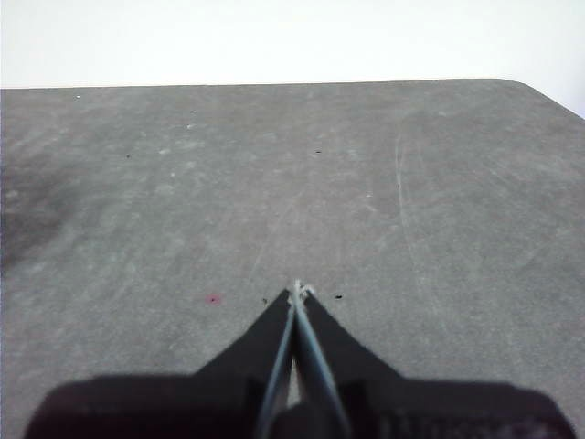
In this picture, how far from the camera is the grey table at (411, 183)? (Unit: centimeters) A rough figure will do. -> Approximately 43 cm
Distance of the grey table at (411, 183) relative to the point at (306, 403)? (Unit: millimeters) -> Approximately 363 mm
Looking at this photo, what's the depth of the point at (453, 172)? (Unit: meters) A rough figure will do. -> Approximately 0.45 m
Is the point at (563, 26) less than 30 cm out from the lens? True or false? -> False
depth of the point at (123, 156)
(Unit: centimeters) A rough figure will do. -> Approximately 49 cm
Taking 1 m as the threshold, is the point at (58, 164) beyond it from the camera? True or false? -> False
